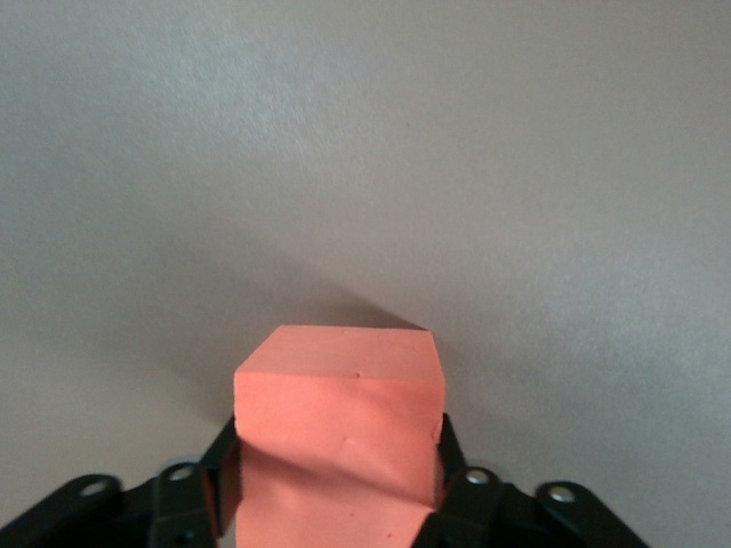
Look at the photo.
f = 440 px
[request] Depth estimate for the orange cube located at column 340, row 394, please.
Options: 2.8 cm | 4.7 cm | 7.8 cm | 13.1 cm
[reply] 13.1 cm
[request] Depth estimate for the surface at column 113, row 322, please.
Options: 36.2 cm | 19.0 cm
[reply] 19.0 cm
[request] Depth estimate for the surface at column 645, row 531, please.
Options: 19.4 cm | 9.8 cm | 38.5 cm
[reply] 19.4 cm
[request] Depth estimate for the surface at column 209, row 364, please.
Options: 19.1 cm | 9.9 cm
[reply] 19.1 cm
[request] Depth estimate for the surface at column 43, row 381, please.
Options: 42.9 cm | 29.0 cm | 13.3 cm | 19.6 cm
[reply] 19.6 cm
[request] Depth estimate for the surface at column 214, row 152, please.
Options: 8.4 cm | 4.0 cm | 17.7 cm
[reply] 17.7 cm
